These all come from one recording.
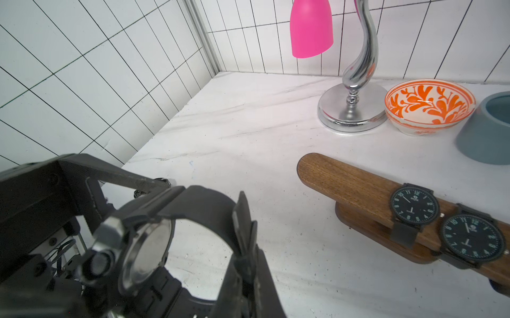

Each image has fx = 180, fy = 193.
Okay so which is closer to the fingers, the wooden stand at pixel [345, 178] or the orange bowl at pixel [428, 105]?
wooden stand
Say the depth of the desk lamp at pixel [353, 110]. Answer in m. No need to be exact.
0.34
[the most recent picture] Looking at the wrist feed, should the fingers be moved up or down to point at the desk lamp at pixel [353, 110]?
up
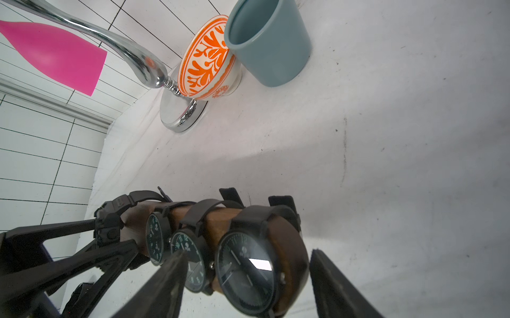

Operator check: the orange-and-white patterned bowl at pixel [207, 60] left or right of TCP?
left
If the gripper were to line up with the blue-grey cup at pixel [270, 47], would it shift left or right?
right
